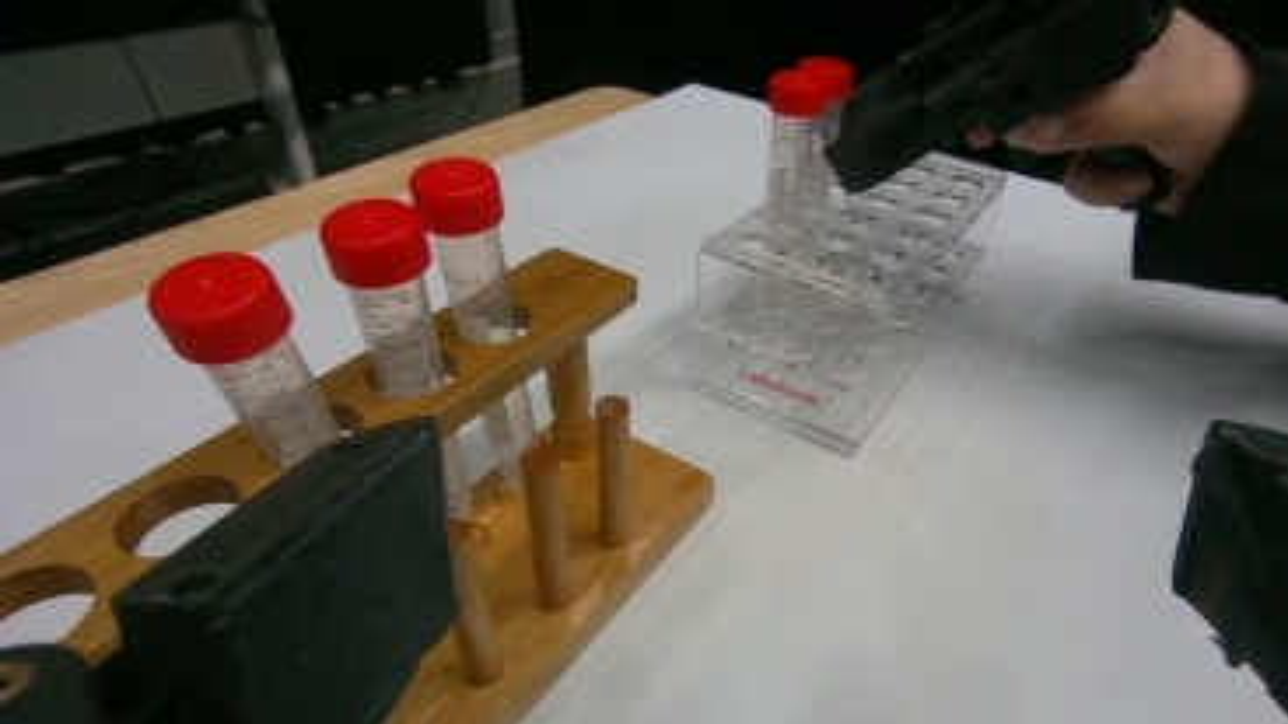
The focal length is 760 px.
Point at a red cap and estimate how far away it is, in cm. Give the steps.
Position in the image: (218, 306)
Opposite edges: (195, 260), (244, 357)
Span in pixels = √((244 - 195)² + (357 - 260)²) = 109 px
Actual span ≈ 2.0 cm
Depth = focal length · actual span / span in pixels = 760 · 2.0 / 109 = 13.9 cm
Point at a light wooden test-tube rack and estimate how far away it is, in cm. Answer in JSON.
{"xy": [565, 547], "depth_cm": 21.3}
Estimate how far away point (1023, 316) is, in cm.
41.1
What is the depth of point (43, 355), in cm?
32.2
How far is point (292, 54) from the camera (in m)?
1.980
